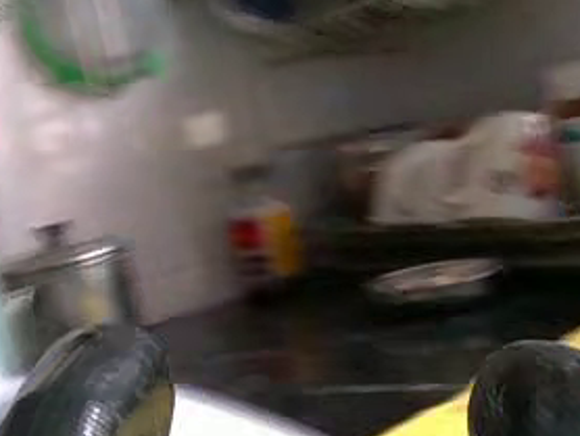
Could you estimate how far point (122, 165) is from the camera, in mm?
834 millimetres, roughly.
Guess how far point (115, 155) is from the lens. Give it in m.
It's 0.831 metres away.
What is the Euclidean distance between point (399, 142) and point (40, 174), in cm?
About 37.7 centimetres apart.
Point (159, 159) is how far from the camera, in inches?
Roughly 33.7 inches from the viewpoint.
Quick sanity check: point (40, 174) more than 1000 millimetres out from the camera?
No
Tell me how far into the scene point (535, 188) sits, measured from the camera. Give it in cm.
I'd estimate 68.9 centimetres.
